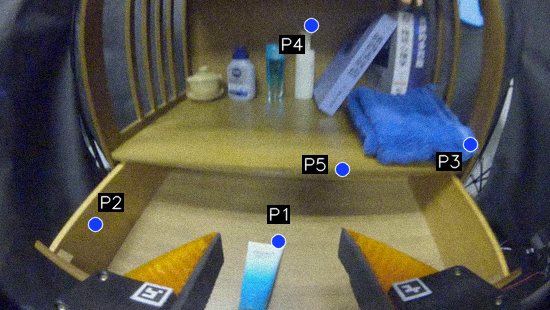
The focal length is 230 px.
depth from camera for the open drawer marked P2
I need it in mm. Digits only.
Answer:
219
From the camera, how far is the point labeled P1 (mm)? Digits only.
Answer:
301
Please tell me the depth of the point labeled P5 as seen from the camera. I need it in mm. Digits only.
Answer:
266
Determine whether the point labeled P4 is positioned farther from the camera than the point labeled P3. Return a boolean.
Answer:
True
